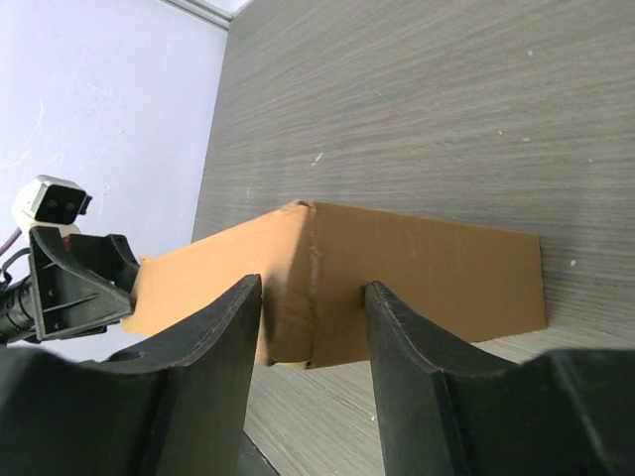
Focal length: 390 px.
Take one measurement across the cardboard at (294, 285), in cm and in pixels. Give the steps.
Actual size ≈ 30.5 cm
Edge pixels: (136, 285), (542, 285)
Apparent size = 542 − 136 = 406 px
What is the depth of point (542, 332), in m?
0.242
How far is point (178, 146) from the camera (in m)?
0.853
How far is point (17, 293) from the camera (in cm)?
36.9
